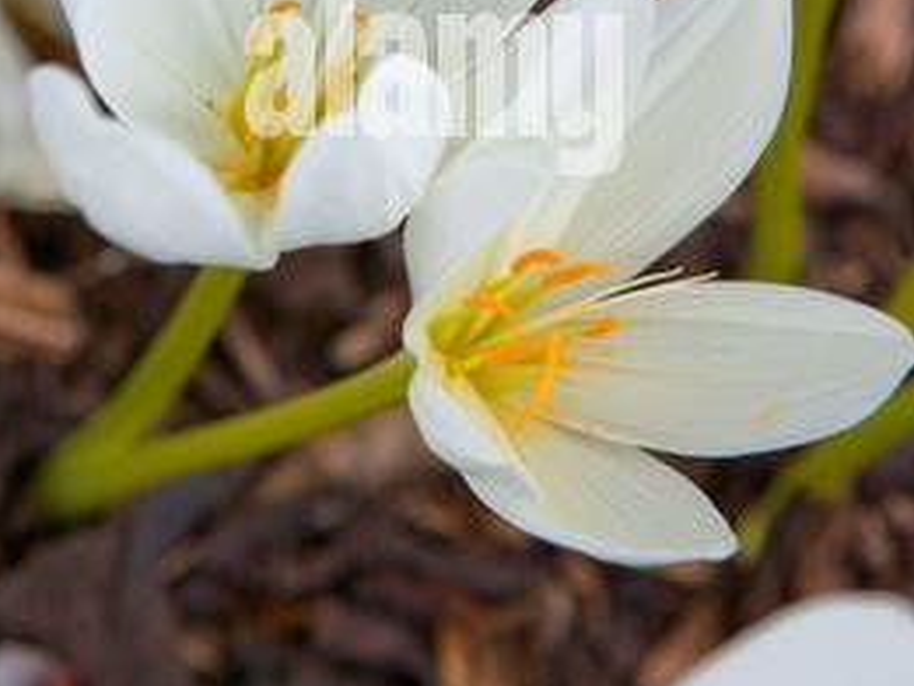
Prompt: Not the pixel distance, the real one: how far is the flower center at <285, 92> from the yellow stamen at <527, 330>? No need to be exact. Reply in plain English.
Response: distance from the flower center at <285, 92> to the yellow stamen at <527, 330> is roughly 0.03 metres

